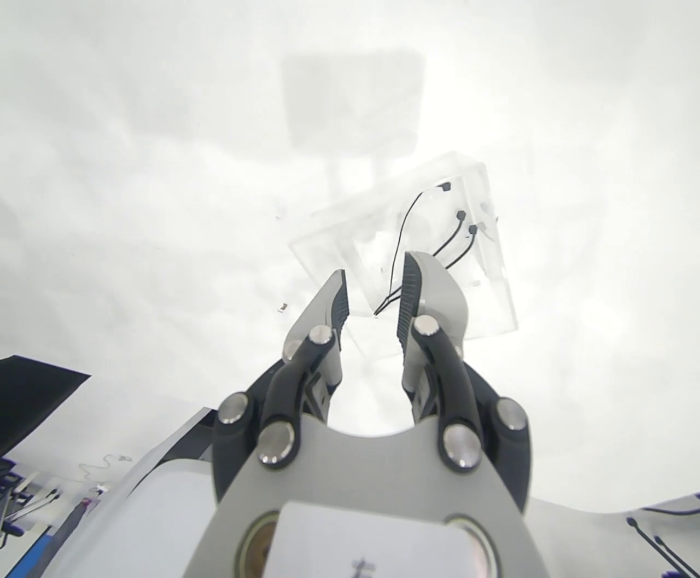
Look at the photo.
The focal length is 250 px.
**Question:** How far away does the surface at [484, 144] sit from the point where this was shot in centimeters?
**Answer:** ~12.4 cm

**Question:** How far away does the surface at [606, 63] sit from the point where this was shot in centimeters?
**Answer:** ~10.4 cm

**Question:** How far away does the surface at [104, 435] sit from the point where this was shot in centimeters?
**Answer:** ~197.0 cm

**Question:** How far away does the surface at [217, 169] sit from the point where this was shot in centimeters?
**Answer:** ~14.4 cm

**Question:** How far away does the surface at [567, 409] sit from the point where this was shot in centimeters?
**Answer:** ~22.7 cm

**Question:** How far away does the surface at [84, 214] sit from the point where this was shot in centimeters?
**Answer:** ~17.0 cm

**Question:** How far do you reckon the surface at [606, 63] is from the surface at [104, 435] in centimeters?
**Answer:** ~326.1 cm

